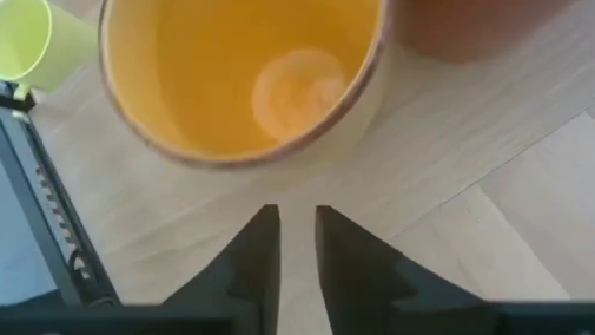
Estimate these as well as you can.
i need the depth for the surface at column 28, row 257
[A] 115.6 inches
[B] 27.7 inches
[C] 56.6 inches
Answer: [C] 56.6 inches
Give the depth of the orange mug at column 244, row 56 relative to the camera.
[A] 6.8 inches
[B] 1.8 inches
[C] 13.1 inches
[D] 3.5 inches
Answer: [A] 6.8 inches
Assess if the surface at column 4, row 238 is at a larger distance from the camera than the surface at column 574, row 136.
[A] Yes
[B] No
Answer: [A] Yes
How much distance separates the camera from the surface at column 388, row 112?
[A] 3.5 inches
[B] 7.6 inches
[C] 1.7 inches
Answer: [B] 7.6 inches
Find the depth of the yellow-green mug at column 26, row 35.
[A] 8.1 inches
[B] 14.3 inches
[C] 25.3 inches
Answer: [B] 14.3 inches
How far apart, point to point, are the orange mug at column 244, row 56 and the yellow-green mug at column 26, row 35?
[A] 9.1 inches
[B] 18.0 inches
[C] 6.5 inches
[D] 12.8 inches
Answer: [D] 12.8 inches
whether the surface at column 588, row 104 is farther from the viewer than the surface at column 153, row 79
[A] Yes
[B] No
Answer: [A] Yes
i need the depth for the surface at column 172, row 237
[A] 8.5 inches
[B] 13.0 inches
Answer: [A] 8.5 inches
